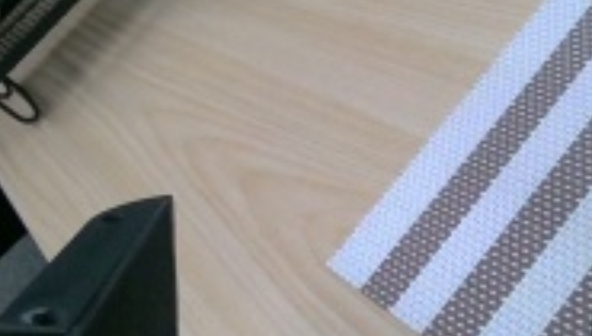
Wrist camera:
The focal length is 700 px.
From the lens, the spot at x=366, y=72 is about 0.22 meters away.
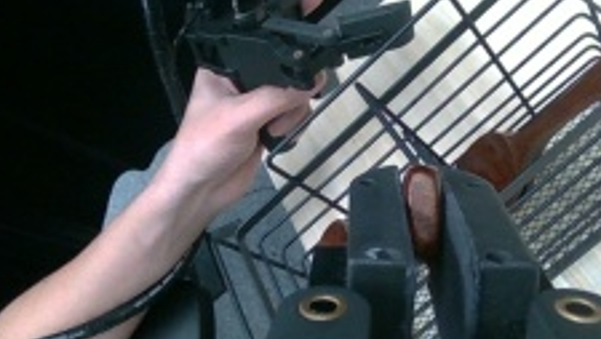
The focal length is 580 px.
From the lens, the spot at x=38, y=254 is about 1.27 meters away.
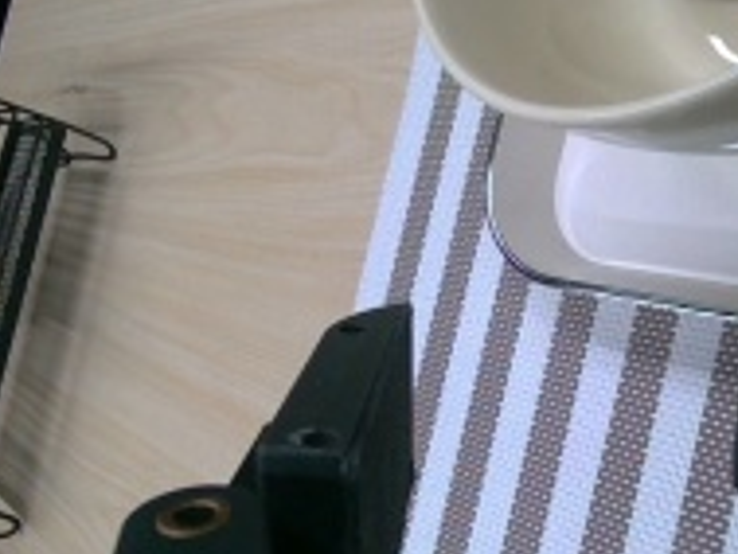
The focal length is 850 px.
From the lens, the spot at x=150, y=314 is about 0.39 meters away.
